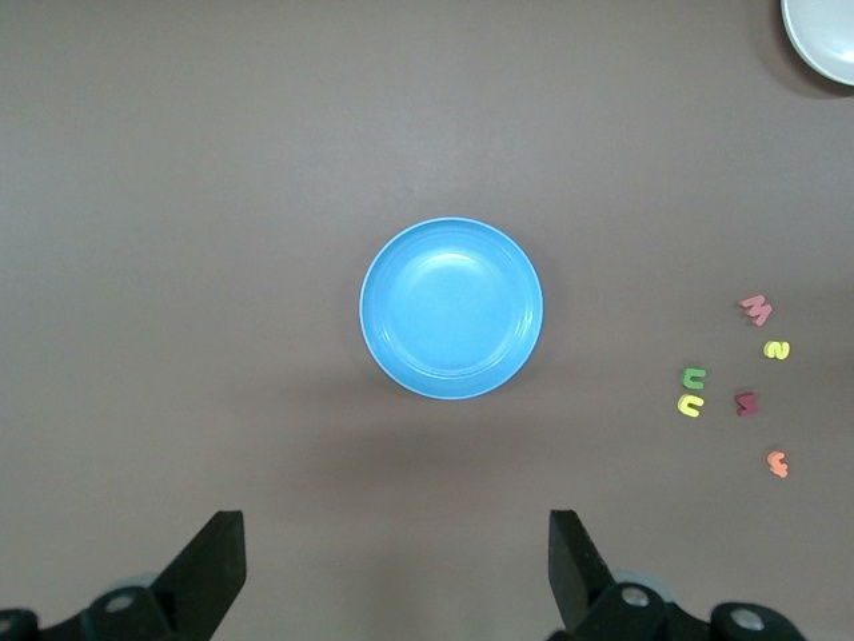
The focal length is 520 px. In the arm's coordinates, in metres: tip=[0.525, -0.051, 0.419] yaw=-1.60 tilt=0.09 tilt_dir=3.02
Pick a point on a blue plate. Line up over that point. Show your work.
Blue plate: at (451, 309)
Going straight down, the gripper lands at: (424, 317)
Error right in the picture ~ 0.031 m
Error up in the picture ~ 0.008 m
Picture right, in the arm's axes = (cos(yaw), sin(yaw)) = (cos(-1.60), sin(-1.60)) = (-0.029, -1.000)
Picture up, in the arm's axes = (-sin(yaw), cos(yaw)) = (1.000, -0.029)
Move = error right * picture right + error up * picture up = 0.031 * (-0.029, -1.000) + 0.008 * (1.000, -0.029) = (0.007, -0.031) m
Target = tip + move = (0.525, -0.051) + (0.007, -0.031) = (0.532, -0.082) m
Distance to move = sqrt(0.007**2 + (-0.031)**2) = 0.032 m
Lined up before moving (within 0.02 m)? 0.032 >= 0.02, so no
